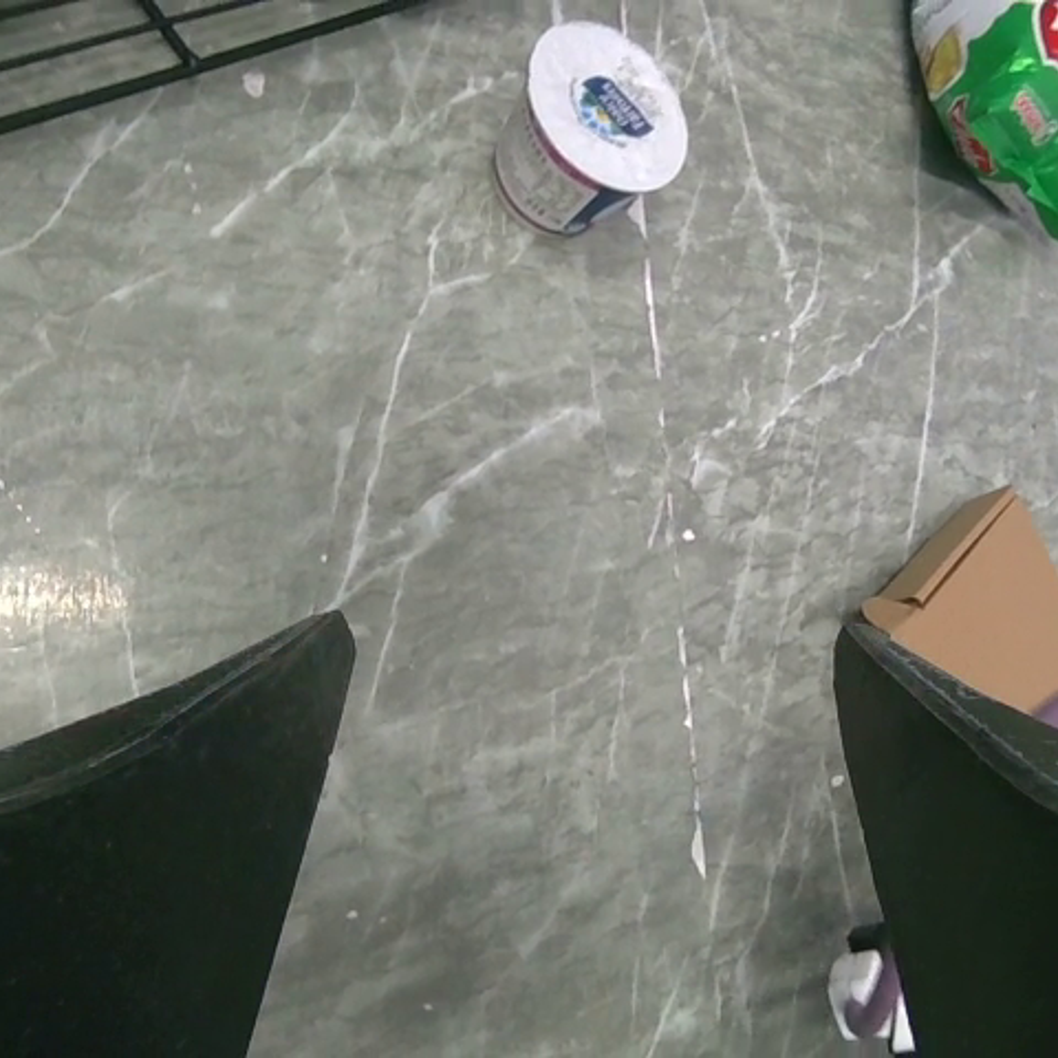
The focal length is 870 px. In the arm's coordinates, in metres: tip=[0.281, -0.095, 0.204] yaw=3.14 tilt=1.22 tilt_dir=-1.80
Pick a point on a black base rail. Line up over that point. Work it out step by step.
Black base rail: pixel (12, 54)
Going straight down, the gripper lands at: (328, 705)
Gap right in the image ≈ -0.129 m
Gap up in the image ≈ 0.212 m
Image right, in the arm's axes = (cos(yaw), sin(yaw)) = (cos(3.14), sin(3.14)) = (-1.000, 0.002)
Image up, in the arm's axes = (-sin(yaw), cos(yaw)) = (-0.002, -1.000)
Move = gap right · image right + gap up · image up = -0.129 · (-1.000, 0.002) + 0.212 · (-0.002, -1.000) = (0.129, -0.212) m
Goal = tip + move = (0.281, -0.095) + (0.129, -0.212) = (0.410, -0.307) m
Distance to move = √(0.129² + (-0.212)²) = 0.248 m
Lined up before the move (within 0.02 m)? 0.248 ≥ 0.02, so no
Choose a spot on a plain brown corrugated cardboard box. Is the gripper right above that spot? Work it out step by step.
Plain brown corrugated cardboard box: pixel (981, 605)
Going straight down, the gripper lands at: (328, 705)
Gap right in the image ≈ 0.320 m
Gap up in the image ≈ 0.065 m
Image right, in the arm's axes = (cos(yaw), sin(yaw)) = (cos(3.14), sin(3.14)) = (-1.000, 0.002)
Image up, in the arm's axes = (-sin(yaw), cos(yaw)) = (-0.002, -1.000)
Move = gap right · image right + gap up · image up = 0.320 · (-1.000, 0.002) + 0.065 · (-0.002, -1.000) = (-0.320, -0.064) m
Goal = tip + move = (0.281, -0.095) + (-0.320, -0.064) = (-0.039, -0.159) m
Distance to move = √((-0.320)² + (-0.064)²) = 0.326 m
Lined up (within 0.02 m)? 0.326 ≥ 0.02, so no
